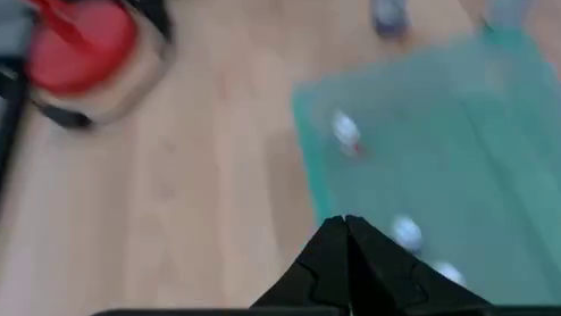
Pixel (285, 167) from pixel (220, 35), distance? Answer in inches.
8.1

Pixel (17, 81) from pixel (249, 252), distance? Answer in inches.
15.8

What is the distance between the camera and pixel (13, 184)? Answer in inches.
16.8

